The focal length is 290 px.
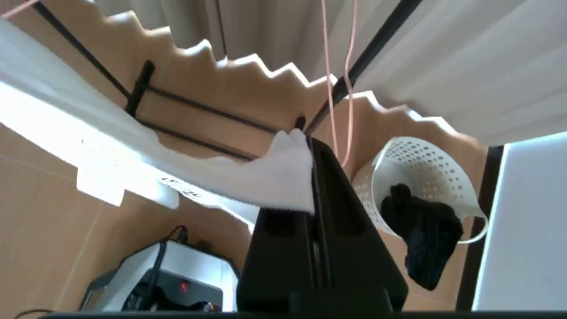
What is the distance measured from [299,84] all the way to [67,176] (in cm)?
111.4

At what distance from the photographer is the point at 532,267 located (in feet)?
3.562

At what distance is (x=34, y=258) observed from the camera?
114.6 cm

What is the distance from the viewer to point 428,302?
1.336 m

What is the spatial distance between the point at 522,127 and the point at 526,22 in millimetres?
634

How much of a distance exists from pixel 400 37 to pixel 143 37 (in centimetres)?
114.5

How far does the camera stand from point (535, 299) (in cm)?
103.6

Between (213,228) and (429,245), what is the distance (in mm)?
855

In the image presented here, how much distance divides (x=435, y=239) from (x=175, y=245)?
896 millimetres

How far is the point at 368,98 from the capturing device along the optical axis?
143.5cm

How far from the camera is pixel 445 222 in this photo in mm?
994

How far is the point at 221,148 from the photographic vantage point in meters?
1.316

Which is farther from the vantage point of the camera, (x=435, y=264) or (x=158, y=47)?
(x=158, y=47)

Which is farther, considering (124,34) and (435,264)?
(124,34)

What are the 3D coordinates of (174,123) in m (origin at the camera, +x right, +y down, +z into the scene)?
(-0.501, -0.171, 1.313)

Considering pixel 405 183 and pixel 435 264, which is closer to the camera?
pixel 435 264

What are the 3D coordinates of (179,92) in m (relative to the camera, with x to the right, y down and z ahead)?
(-0.486, -0.319, 1.337)

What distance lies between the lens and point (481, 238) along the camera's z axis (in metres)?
1.340

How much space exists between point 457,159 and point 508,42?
2.574ft

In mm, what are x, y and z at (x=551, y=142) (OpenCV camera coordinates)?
(1092, -77, 1171)

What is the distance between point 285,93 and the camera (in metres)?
1.400
